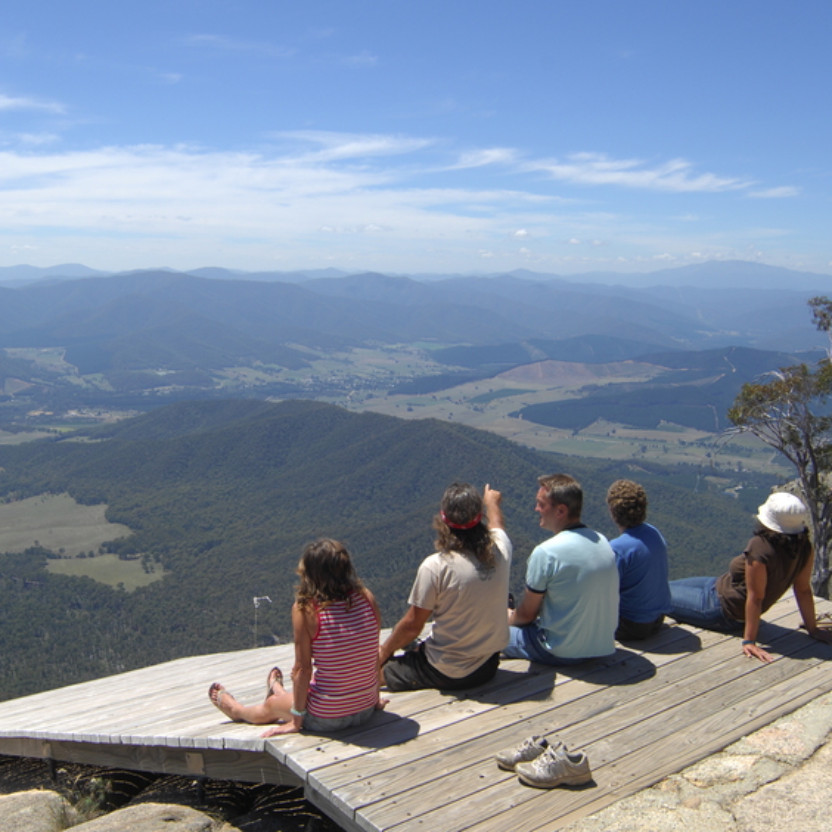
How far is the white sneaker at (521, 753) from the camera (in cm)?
465.2
